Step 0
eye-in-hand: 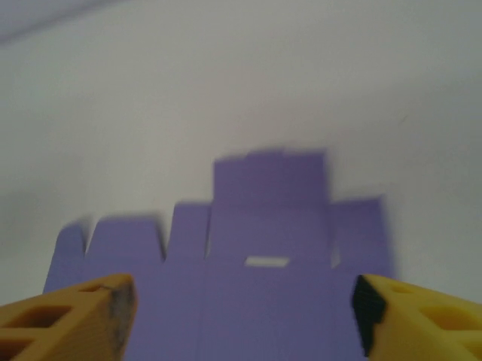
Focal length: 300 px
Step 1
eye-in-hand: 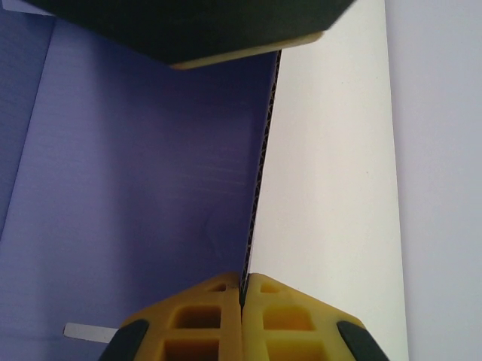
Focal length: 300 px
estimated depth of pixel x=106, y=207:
5.4 in
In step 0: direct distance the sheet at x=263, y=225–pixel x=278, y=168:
2.0 in
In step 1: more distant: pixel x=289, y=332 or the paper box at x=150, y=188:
the paper box at x=150, y=188
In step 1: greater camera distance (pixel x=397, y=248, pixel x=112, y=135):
pixel x=397, y=248
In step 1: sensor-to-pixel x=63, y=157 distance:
5.3 in
